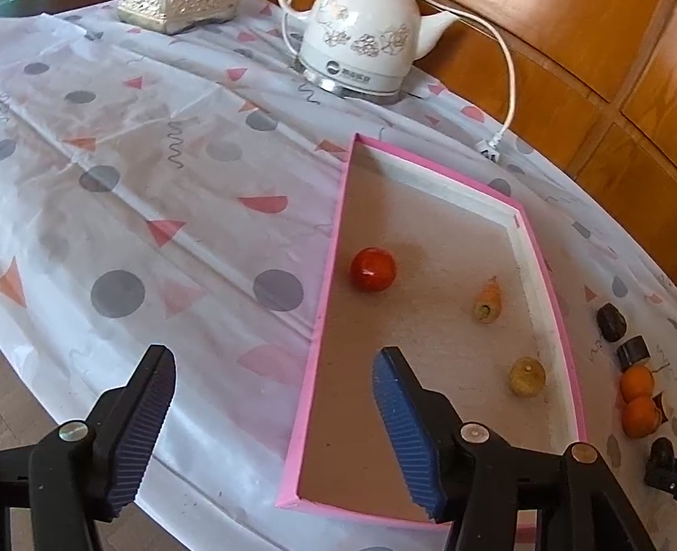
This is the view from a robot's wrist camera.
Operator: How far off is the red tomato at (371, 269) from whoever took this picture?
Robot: 24.7 cm or so.
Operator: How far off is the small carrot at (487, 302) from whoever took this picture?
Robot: 26.9 cm or so.
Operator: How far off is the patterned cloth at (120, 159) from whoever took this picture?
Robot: 26.2 cm or so.
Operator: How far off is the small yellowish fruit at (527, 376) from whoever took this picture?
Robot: 23.9 cm or so.
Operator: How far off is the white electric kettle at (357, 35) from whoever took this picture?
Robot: 41.2 cm or so.
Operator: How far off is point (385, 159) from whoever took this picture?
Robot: 35.6 cm or so.
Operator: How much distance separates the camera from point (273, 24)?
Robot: It's 56.3 cm away.
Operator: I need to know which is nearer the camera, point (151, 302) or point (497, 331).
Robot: I'd say point (151, 302).
